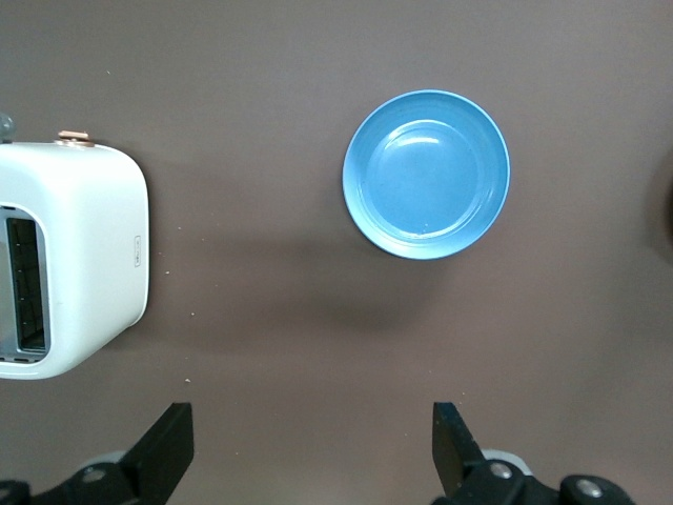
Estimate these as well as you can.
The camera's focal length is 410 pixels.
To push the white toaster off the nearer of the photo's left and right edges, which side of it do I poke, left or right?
right
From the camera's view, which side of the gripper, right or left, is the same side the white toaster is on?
left
